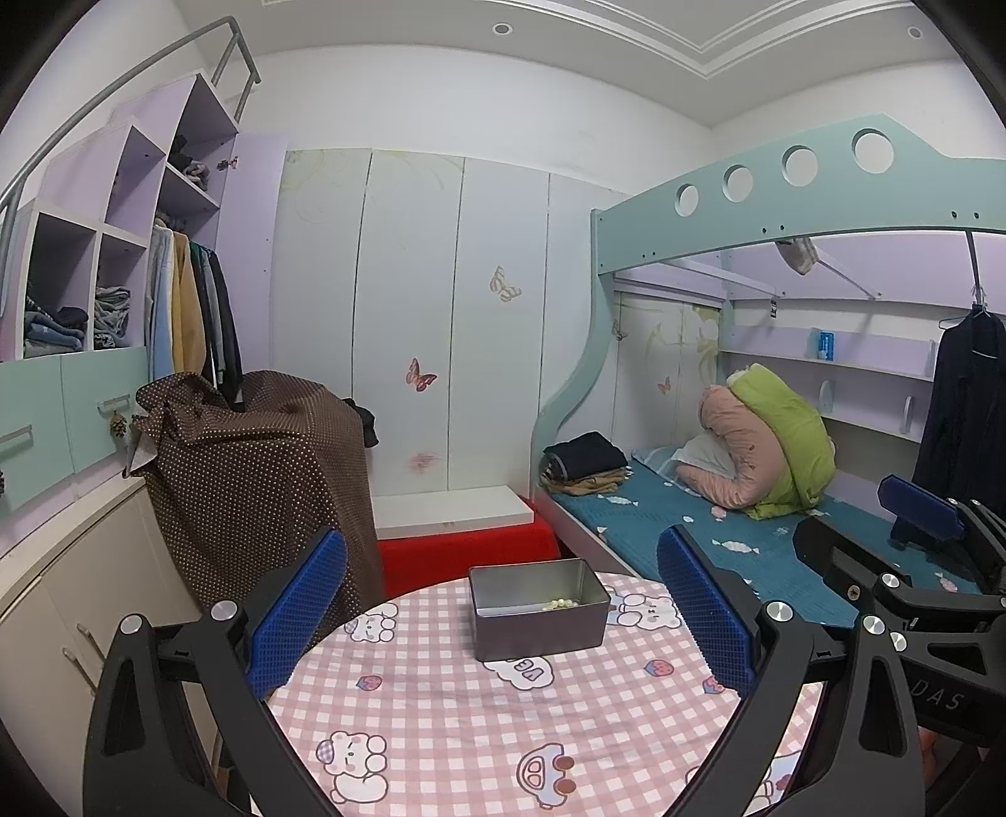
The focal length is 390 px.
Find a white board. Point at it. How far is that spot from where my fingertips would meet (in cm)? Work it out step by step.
Where the fingertips would meet: pixel (504, 522), depth ≈ 13.1 cm
White board: pixel (504, 200), depth ≈ 151.8 cm
Forward = object depth - fingertip depth = 151.8 - 13.1 = 138.7 cm
Right of the fingertips ≈ -0.1 cm
Down from the fingertips ≈ -100.2 cm
Total distance = √(forward² + right² + down²) = √(138.7² + (-0.1)² + (-100.2)²) = 171.1 cm
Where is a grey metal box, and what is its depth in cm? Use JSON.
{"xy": [511, 625], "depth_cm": 35.5}
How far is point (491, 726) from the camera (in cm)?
27.4
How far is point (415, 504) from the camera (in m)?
1.52
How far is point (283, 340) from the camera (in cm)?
134.9
